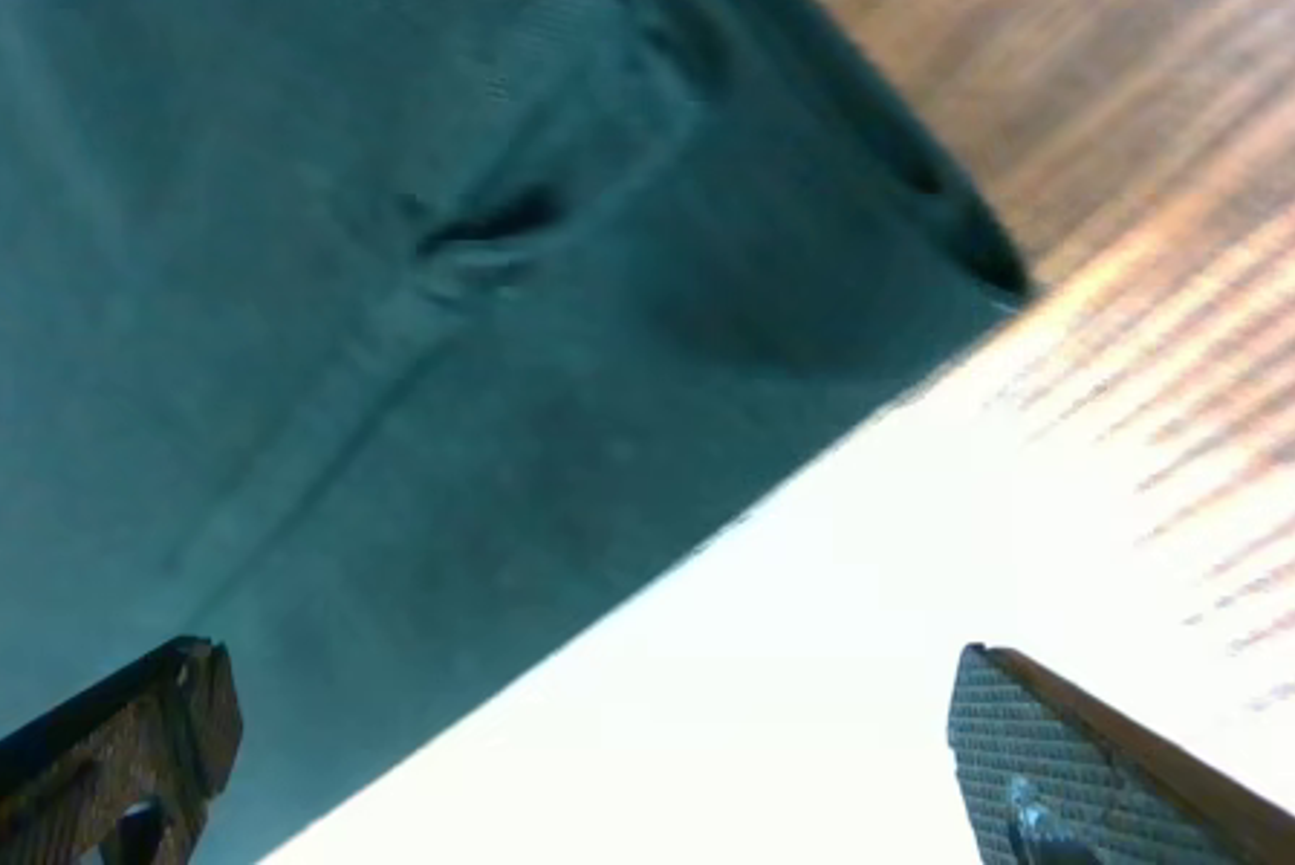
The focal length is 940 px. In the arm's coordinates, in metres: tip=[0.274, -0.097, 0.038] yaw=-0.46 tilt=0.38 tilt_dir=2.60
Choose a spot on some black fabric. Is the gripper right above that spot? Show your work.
Black fabric: at (328, 224)
Where the gripper would land: (721, 455)
Offset right in the picture ≈ -0.067 m
Offset up in the picture ≈ 0.028 m
Picture right, in the arm's axes = (cos(yaw), sin(yaw)) = (cos(-0.46), sin(-0.46)) = (0.896, -0.444)
Picture up, in the arm's axes = (-sin(yaw), cos(yaw)) = (0.444, 0.896)
Move = offset right × picture right + offset up × picture up = -0.067 × (0.896, -0.444) + 0.028 × (0.444, 0.896) = (-0.048, 0.055) m
Target = tip + move = (0.274, -0.097) + (-0.048, 0.055) = (0.226, -0.042) m
Distance to move = √((-0.048)² + 0.055²) = 0.073 m
Lined up (within 0.02 m)? 0.073 ≥ 0.02, so no
